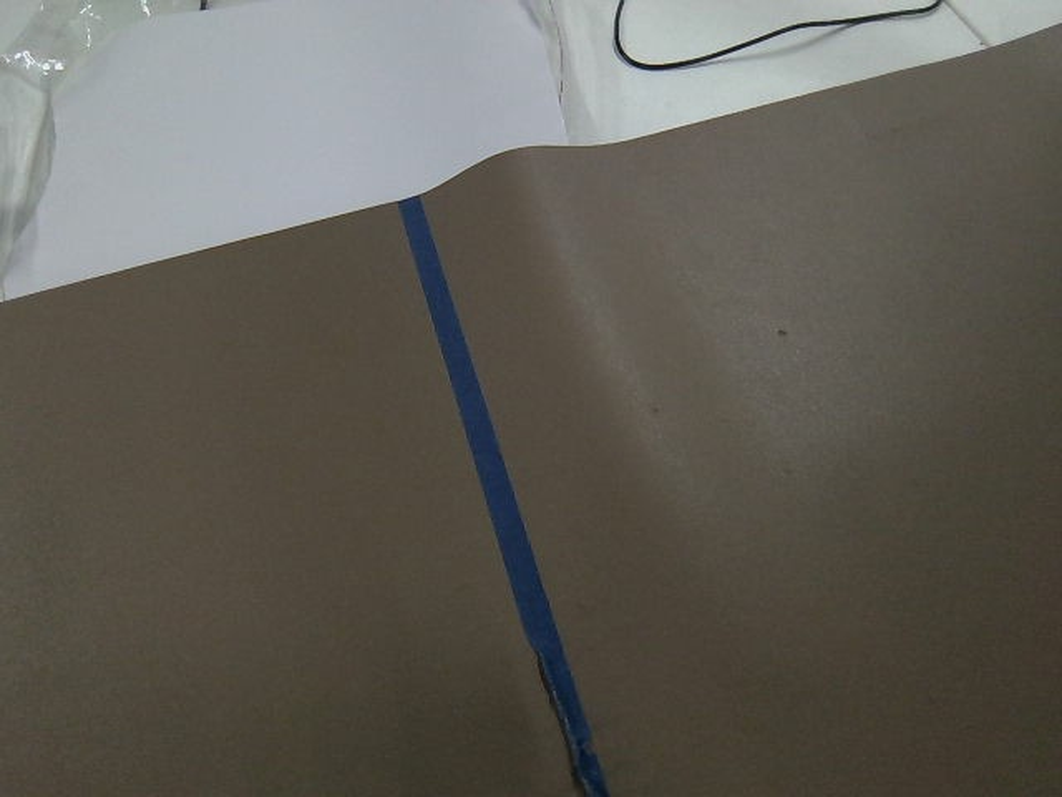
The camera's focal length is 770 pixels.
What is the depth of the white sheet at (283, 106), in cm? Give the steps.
True size ≈ 33.4 cm
Opposite edges: (53, 166), (541, 41)
Size in the image = √((541 - 53)² + (166 - 41)²) = 504 px
Depth = focal length · true size / size in the image = 770 · 33.4 / 504 = 51.0 cm
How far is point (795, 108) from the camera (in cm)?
35.5
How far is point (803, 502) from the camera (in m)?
0.263
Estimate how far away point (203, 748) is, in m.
0.237
